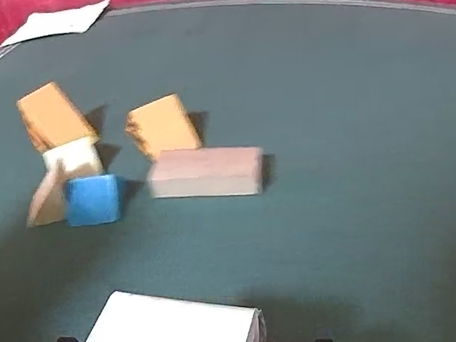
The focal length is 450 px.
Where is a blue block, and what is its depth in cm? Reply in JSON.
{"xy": [92, 197], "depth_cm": 24.7}
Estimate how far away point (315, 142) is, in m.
0.27
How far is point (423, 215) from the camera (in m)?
0.21
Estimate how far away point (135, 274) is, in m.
0.22
